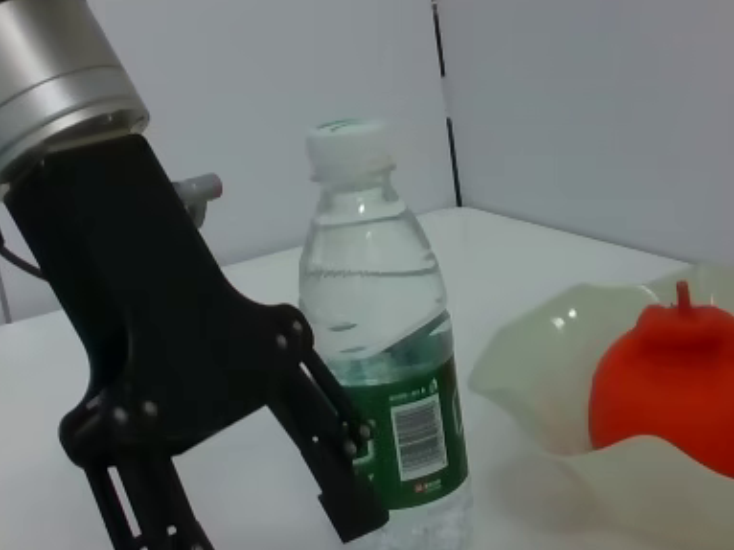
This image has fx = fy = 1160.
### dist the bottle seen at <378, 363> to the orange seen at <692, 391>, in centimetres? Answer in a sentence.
Going straight from the bottle seen at <378, 363> to the orange seen at <692, 391> covers 13.8 cm.

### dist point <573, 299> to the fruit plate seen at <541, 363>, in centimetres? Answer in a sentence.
Going straight from point <573, 299> to the fruit plate seen at <541, 363> covers 4.8 cm.

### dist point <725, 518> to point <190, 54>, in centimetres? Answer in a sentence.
Going straight from point <725, 518> to point <190, 54> covers 61.6 cm.

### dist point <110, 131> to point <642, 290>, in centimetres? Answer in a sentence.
Going straight from point <110, 131> to point <642, 290> covers 34.3 cm.

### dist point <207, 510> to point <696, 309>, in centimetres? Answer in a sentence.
Going straight from point <207, 510> to point <696, 309> covers 23.9 cm.

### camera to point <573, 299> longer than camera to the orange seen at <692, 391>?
yes

